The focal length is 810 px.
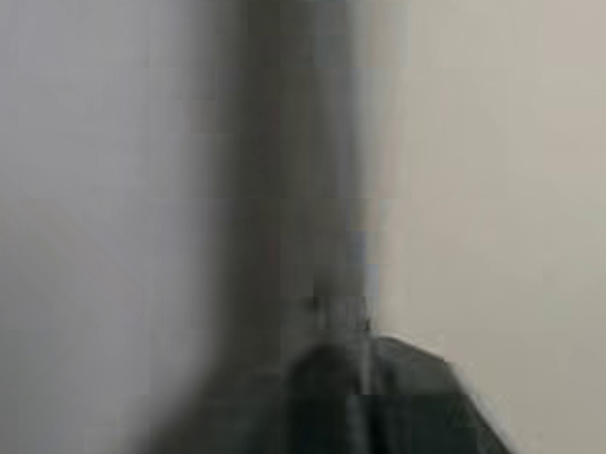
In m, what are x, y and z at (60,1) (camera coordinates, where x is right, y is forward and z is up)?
(-0.039, 0.134, 0.037)

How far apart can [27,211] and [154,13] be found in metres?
0.038

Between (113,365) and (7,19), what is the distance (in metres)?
0.064

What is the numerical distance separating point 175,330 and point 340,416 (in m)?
0.035

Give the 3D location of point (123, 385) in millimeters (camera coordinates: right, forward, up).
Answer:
(-23, 102, -20)

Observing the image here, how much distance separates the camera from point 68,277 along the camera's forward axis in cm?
11.0

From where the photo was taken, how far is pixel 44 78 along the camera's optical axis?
0.416 ft

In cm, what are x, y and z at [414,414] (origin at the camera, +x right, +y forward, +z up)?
(1.0, 7.1, -1.7)

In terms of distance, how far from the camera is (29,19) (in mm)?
132

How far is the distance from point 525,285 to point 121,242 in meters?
0.056

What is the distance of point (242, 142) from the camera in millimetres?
114

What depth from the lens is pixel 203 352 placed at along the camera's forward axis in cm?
9.8

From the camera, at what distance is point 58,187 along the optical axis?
0.117 meters

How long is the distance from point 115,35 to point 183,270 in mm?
46

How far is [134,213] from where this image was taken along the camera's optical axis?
0.114m

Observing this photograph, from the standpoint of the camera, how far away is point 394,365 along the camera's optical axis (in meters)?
0.080

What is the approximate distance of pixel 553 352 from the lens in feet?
0.363
